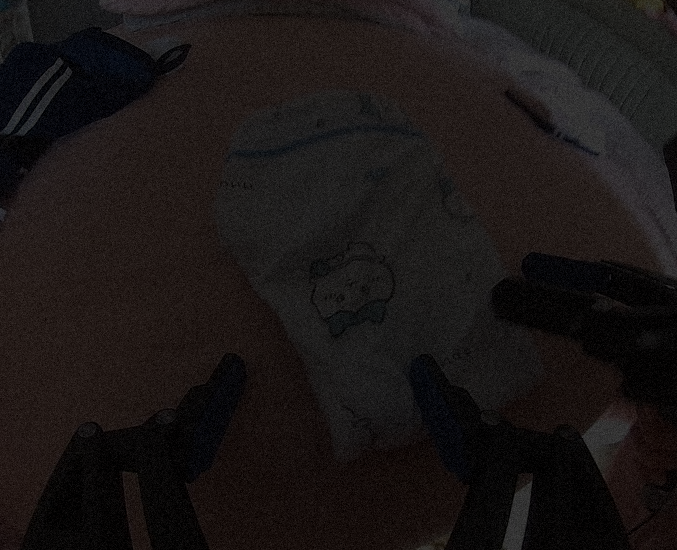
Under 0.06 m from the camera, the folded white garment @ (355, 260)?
nope
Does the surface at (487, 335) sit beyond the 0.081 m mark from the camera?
yep
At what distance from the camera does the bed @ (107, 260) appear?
The depth is 0.128 m.
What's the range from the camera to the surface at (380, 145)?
That's 0.136 m.
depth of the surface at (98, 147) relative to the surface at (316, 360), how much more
About 0.073 m.
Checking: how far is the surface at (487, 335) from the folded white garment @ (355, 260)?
About 0.070 m.
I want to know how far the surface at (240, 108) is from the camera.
0.220 m or so.
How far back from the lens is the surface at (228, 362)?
Around 0.101 m.
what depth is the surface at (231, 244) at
Close to 0.127 m.
